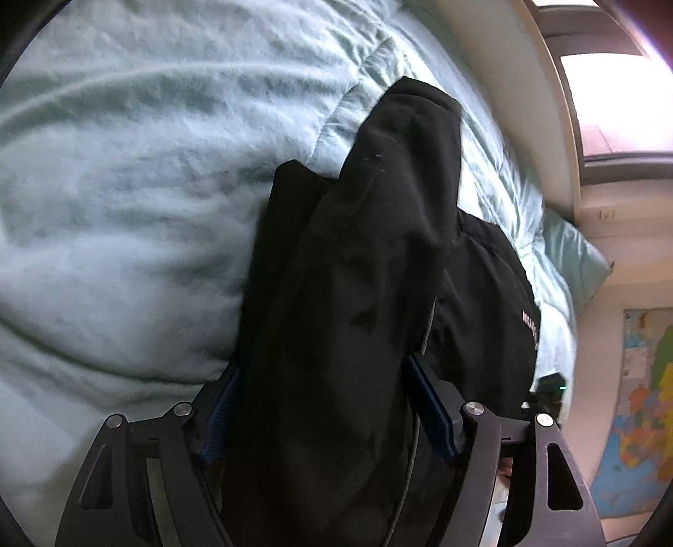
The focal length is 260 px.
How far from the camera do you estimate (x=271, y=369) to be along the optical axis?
0.255 ft

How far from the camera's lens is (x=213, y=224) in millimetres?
75

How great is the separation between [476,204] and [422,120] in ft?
0.658

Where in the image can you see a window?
[610,97]

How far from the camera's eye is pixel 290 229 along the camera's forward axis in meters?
0.092

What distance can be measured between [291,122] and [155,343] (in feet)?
0.315

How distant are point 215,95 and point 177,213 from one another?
47 mm

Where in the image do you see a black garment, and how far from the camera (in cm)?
[362, 269], 8.9 cm

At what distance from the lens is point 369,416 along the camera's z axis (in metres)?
0.082

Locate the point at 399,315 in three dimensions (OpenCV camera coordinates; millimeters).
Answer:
(27, 12, 101)

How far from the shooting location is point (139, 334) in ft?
0.191

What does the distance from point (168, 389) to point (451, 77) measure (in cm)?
44.3

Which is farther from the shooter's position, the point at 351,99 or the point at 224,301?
the point at 351,99

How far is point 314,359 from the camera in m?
0.078

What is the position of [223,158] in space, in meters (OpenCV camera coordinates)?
(-0.037, -0.043, 0.074)

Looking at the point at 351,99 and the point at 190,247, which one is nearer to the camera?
the point at 190,247

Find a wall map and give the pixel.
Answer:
(639, 412)

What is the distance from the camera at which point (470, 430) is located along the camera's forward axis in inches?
2.49

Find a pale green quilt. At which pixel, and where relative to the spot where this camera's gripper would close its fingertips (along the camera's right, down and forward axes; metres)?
[126, 177], offset (-0.060, -0.067, -0.078)

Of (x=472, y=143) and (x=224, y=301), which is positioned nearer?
(x=224, y=301)

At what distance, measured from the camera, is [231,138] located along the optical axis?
0.075 metres
